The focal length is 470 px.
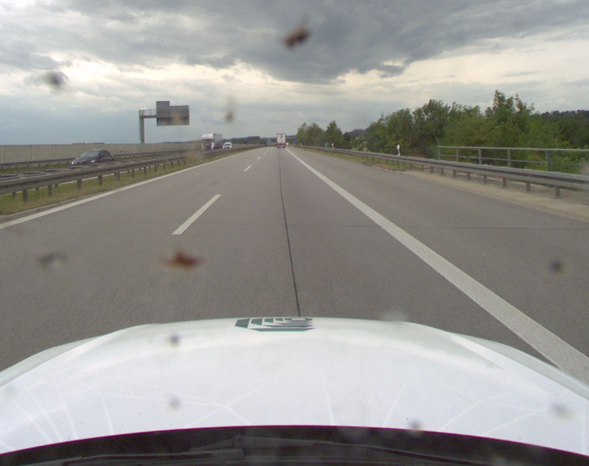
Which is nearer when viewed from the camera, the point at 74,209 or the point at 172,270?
the point at 172,270

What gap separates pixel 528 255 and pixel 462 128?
2131cm

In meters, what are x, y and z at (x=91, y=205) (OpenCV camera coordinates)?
(-5.01, -0.66, 11.43)

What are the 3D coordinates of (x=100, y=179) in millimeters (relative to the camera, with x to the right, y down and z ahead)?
(-8086, -2179, 19164)

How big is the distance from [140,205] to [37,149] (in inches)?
1555

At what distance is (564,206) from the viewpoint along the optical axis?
10485 millimetres

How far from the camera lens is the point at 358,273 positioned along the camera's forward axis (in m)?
5.58

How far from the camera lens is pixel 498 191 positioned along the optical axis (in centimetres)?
1358

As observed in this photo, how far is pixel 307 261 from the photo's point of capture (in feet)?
20.3

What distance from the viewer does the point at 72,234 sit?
7.82m

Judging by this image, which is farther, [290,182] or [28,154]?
[28,154]

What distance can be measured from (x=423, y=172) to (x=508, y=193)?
808 cm

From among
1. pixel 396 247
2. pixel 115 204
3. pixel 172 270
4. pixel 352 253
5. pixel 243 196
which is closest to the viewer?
pixel 172 270

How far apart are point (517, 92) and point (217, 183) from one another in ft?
72.0

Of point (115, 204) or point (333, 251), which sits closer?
point (333, 251)

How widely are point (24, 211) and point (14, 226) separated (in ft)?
5.97

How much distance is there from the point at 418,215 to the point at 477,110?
22.5 meters

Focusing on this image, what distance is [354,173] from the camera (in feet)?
72.8

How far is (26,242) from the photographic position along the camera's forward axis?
23.5 ft

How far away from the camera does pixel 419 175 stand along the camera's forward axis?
20.1 m

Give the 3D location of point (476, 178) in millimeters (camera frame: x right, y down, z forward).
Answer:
(6548, -2007, 17445)

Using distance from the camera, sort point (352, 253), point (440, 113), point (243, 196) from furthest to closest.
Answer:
point (440, 113), point (243, 196), point (352, 253)

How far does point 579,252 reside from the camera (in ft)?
22.2
